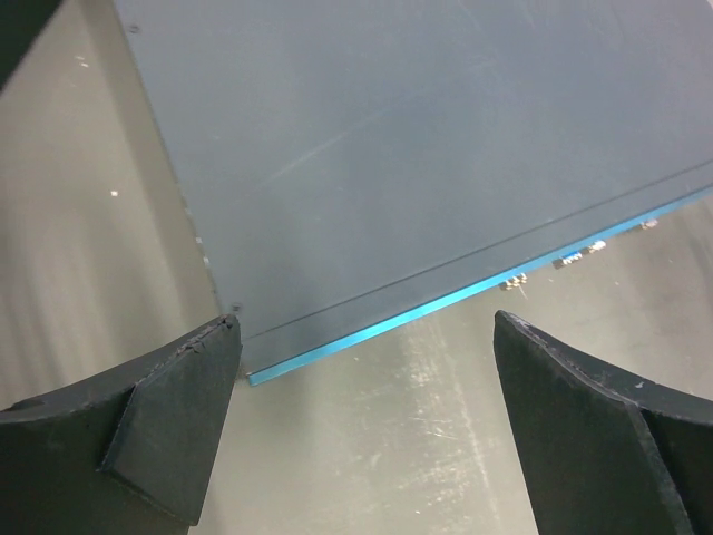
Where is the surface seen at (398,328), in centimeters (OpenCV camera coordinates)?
(2.1, 3.5, 25.8)

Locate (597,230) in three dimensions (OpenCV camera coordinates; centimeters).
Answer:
(14.3, -2.3, 26.3)

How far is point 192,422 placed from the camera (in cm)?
11.0

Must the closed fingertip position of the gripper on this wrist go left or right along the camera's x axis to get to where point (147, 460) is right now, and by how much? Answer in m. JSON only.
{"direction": "left", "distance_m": 0.045}

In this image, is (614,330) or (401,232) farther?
(614,330)

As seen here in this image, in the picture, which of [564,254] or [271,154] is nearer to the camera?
[271,154]

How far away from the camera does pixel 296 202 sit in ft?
0.715

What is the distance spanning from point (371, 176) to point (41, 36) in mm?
211

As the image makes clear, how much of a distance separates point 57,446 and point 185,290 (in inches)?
6.99

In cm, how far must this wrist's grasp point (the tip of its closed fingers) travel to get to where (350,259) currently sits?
7.2

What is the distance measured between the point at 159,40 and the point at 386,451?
24.7 centimetres

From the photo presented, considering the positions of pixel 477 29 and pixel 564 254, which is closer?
pixel 564 254

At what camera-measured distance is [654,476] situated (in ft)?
0.213

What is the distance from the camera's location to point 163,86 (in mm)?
215

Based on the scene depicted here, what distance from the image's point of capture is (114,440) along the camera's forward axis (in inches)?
3.05

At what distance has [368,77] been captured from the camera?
24.9cm

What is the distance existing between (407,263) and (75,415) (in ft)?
0.566

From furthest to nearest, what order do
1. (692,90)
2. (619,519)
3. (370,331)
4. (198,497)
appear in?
(692,90)
(370,331)
(198,497)
(619,519)

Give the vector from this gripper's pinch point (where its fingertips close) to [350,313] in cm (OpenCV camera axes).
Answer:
(-0.7, 0.3, 6.0)

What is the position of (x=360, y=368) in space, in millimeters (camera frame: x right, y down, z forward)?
(-1, 56, 246)

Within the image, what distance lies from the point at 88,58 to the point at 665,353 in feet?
1.382

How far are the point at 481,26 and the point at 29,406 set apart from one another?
0.310 meters

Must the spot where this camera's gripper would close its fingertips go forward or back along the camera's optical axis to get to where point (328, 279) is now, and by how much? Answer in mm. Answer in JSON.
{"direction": "forward", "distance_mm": 62}

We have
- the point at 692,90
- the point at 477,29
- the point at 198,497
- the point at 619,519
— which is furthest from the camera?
the point at 692,90

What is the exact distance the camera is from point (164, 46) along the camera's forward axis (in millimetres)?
221

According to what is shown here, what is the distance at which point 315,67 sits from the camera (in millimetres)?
242

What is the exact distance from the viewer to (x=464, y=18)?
0.282m
